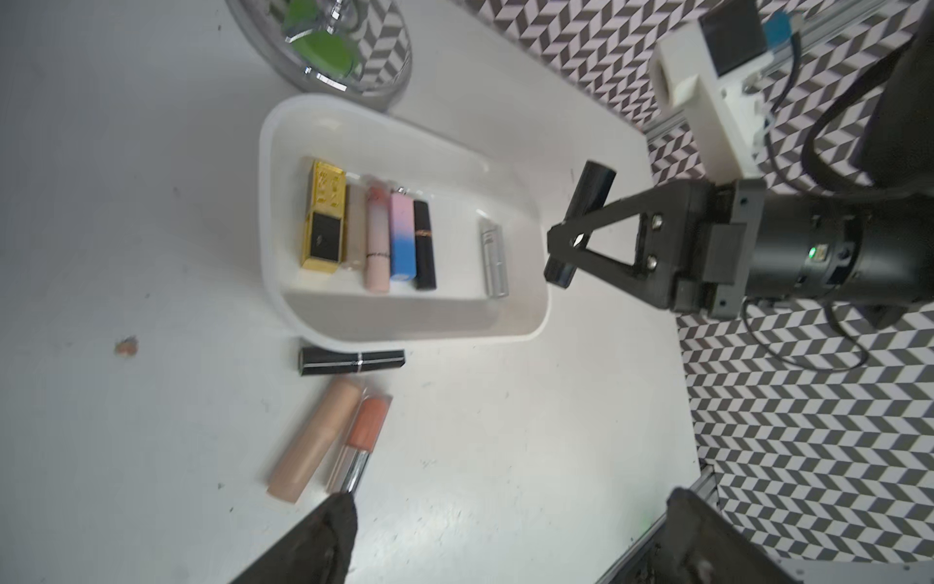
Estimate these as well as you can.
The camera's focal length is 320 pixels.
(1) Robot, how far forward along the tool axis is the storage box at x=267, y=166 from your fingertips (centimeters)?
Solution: ~16.3 centimeters
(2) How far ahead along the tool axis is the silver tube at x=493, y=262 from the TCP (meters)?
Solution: ~0.300 meters
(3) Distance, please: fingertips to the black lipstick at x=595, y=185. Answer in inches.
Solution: ~7.0 inches
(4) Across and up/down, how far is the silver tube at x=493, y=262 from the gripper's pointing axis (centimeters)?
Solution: 0.1 centimeters left, 3.4 centimeters down
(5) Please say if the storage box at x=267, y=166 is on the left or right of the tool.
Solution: left
